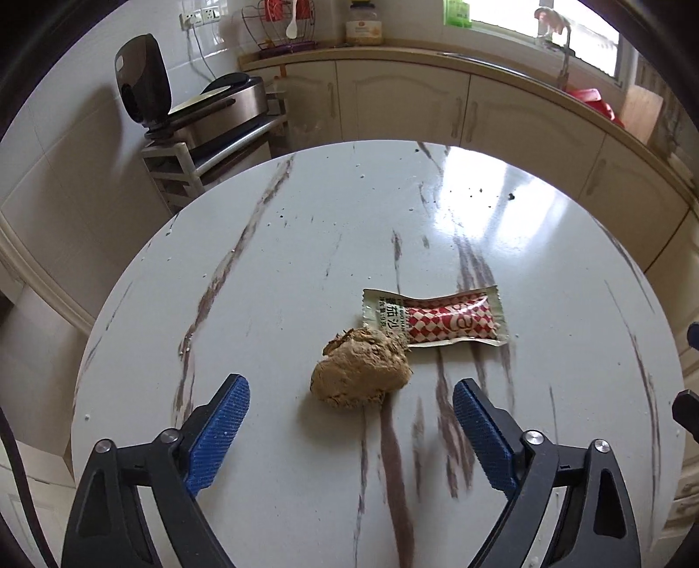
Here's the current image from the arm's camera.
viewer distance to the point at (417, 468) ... 9.2 centimetres.
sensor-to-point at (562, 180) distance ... 54.3 centimetres.
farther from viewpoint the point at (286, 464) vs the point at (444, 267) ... The point at (444, 267).
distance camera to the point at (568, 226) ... 17.3 centimetres.
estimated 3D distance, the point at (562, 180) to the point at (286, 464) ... 88.1 centimetres.
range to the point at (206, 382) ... 11.5 centimetres.
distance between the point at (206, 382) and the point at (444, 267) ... 13.9 centimetres.
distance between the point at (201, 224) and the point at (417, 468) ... 21.2 centimetres.
